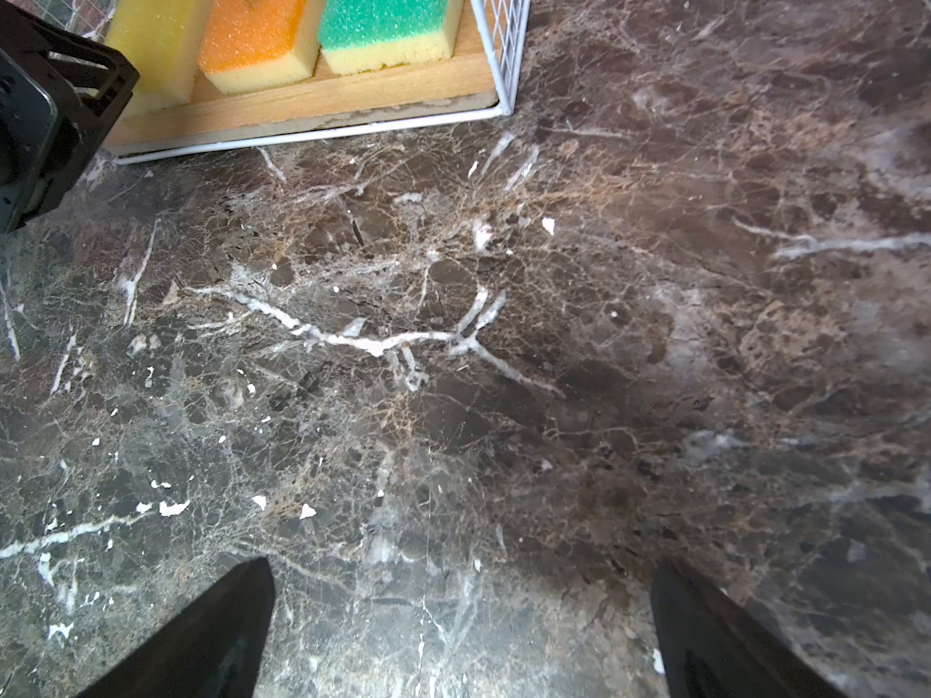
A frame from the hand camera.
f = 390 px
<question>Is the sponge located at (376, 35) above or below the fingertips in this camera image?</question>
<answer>Above</answer>
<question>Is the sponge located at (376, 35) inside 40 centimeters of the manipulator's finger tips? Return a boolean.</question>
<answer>True</answer>
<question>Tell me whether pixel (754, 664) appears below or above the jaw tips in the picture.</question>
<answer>Below</answer>
